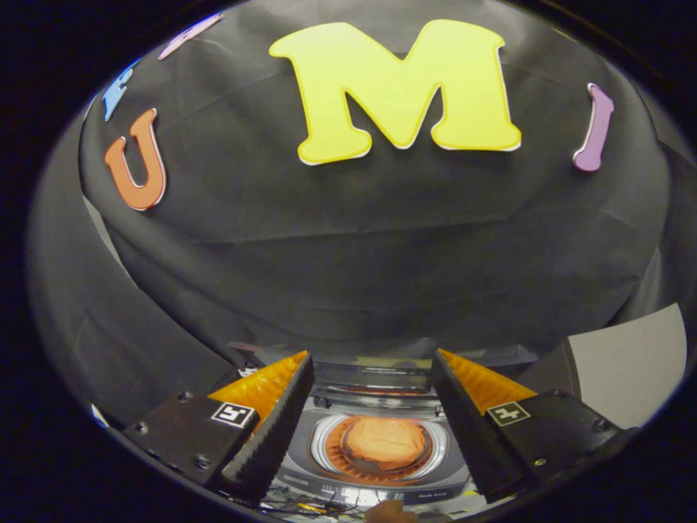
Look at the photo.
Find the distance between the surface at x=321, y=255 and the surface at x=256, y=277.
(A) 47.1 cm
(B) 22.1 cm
B
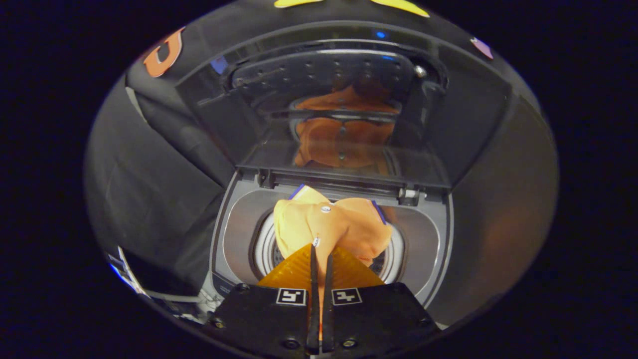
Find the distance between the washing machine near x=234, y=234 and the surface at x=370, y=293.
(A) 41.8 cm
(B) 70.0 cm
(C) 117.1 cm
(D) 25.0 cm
D
